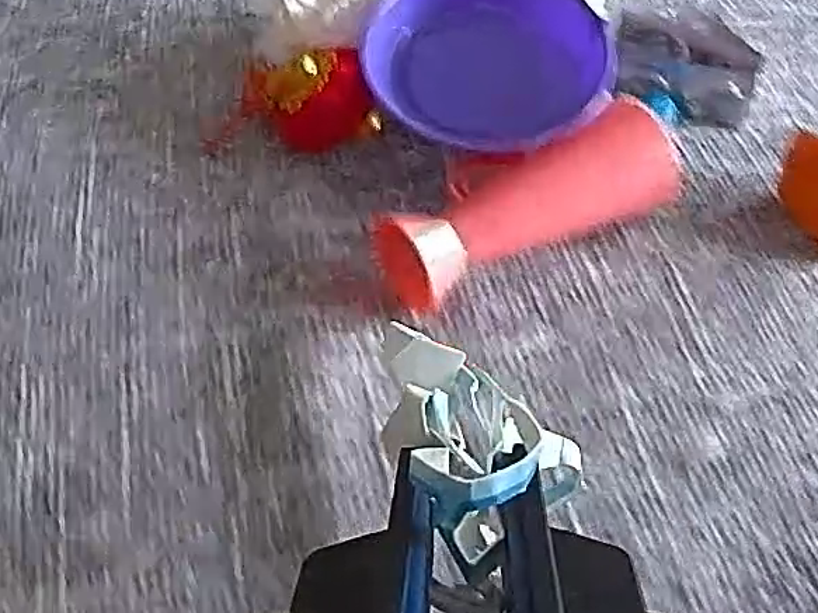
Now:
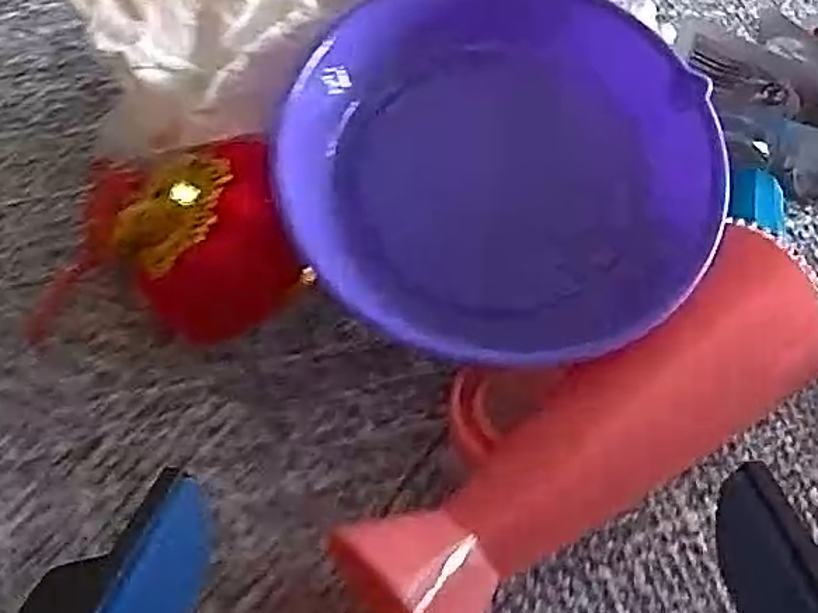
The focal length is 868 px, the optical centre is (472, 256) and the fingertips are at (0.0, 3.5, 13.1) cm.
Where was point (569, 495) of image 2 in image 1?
[510, 223]
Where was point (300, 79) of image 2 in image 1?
[378, 15]
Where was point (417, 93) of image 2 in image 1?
[444, 27]
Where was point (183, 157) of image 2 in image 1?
[307, 54]
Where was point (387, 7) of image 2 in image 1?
out of view
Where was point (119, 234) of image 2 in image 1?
[269, 90]
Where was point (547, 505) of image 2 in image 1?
[497, 226]
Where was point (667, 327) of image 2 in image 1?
[572, 142]
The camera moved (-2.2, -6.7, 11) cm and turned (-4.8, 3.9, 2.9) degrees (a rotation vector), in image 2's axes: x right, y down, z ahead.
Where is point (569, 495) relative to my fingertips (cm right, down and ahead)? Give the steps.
Same point in image 1: (510, 223)
Lens distortion: small
Corrected for the turn = (510, 223) rotated by (4.8, -3.9, -2.9) degrees = (447, 149)
Shift in y = 149 - 495 = -346 px
Pixels from centre = 149 - 256 = -107 px
Depth = (focal length × move down - pixels from centre × move ahead) / shift = (868 × (-6.7) - (-107) × 11) / (-346) = (-5815.6 - (-1177)) / (-346) = -4638.6 / (-346) = 13.4 cm
Right of the camera ≈ 1.6 cm
Down from the camera ≈ 3.8 cm
From the fingertips = (right, down, depth) - fingertips = (1.6, 3.8, 13.4) - (0.0, 3.5, 13.1) = (1.6, 0.3, 0.3) cm
If I closed now, would that point be between the fingertips? yes
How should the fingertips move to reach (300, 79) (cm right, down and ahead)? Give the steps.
Same point in image 1: (378, 15)
Lens distortion: too large to triangulate
Depth by eye ≈ 14.5 cm
Right of the camera = (x - centre x) × depth / focal length = (300 - 472) × 14.5 / 868 = -2.9 cm
Down from the camera = (y - centre y) × depth / focal length = (79 - 256) × 14.5 / 868 = -3.0 cm
From the fingertips = (right, down, depth) - fingertips = (-2.9, -3.0, 14.5) - (0.0, 3.5, 13.1) = (-2.9, -6.5, 1.4) cm
If I closed now, would that point be between the fingertips? no
